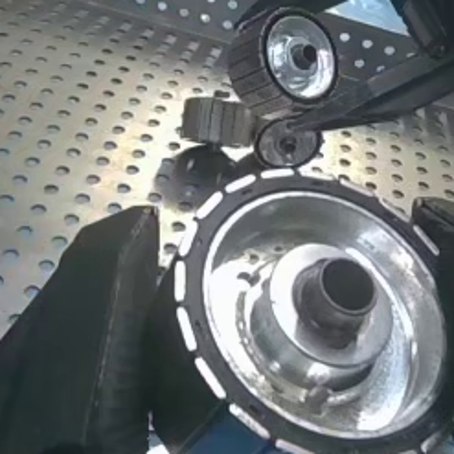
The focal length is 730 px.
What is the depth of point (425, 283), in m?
0.092
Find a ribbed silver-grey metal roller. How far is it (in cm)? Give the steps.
Pixel: (302, 383)
Opposite edges: (151, 344), (445, 336)
Span in pixels = √((445 - 151)² + (344 - 336)²) = 294 px
Actual span ≈ 3.5 cm
Depth = focal length × actual span / span in pixels = 730 × 3.5 / 294 = 8.7 cm
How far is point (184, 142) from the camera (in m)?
0.363
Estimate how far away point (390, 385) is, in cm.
8.3
